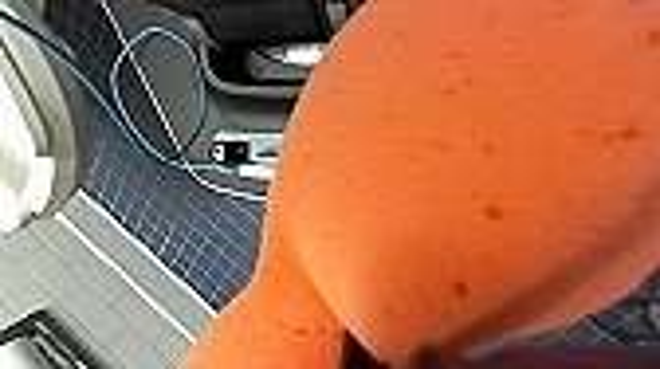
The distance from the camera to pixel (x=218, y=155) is 44 cm.
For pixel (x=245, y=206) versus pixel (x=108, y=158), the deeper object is pixel (x=108, y=158).
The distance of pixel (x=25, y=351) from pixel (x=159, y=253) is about 36 cm.
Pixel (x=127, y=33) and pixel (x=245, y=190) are 27 cm apart.
